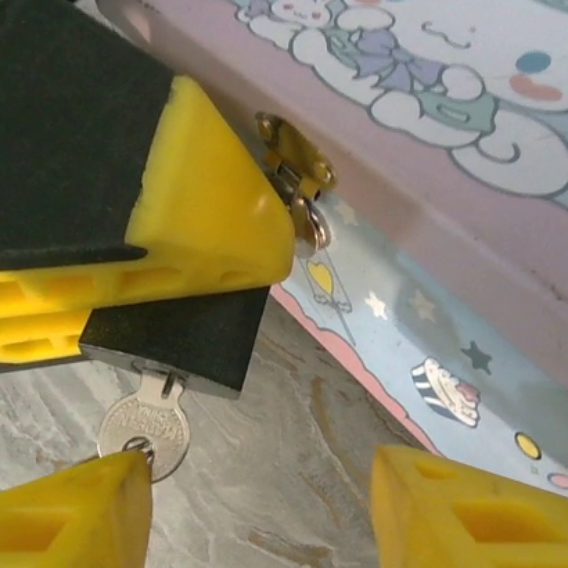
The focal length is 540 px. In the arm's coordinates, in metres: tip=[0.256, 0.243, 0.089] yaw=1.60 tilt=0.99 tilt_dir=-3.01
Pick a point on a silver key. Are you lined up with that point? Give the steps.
Silver key: pixel (144, 431)
Where the gripper would land if lowered straight down: (301, 520)
Gap right in the image ≈ -0.021 m
Gap up in the image ≈ 0.008 m
Image right, in the arm's axes = (cos(yaw), sin(yaw)) = (cos(1.60), sin(1.60)) = (-0.029, 1.000)
Image up, in the arm's axes = (-sin(yaw), cos(yaw)) = (-1.000, -0.029)
Move = gap right × image right + gap up × image up = -0.021 × (-0.029, 1.000) + 0.008 × (-1.000, -0.029) = (-0.007, -0.021) m
New position = tip + move = (0.256, 0.243) + (-0.007, -0.021) = (0.249, 0.222) m
Distance to move = √((-0.007)² + (-0.021)²) = 0.022 m
Lined up (within 0.02 m)? 0.022 ≥ 0.02, so no
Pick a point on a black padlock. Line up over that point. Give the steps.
Black padlock: pixel (186, 333)
Where the gripper would land if lowered straight down: (301, 520)
Gap right in the image ≈ -0.012 m
Gap up in the image ≈ 0.024 m
Image right, in the arm's axes = (cos(yaw), sin(yaw)) = (cos(1.60), sin(1.60)) = (-0.029, 1.000)
Image up, in the arm's axes = (-sin(yaw), cos(yaw)) = (-1.000, -0.029)
Move = gap right × image right + gap up × image up = -0.012 × (-0.029, 1.000) + 0.024 × (-1.000, -0.029) = (-0.024, -0.013) m
New position = tip + move = (0.256, 0.243) + (-0.024, -0.013) = (0.232, 0.230) m
Distance to move = √((-0.024)² + (-0.013)²) = 0.027 m
Lined up before moving (within 0.02 m)? 0.027 ≥ 0.02, so no
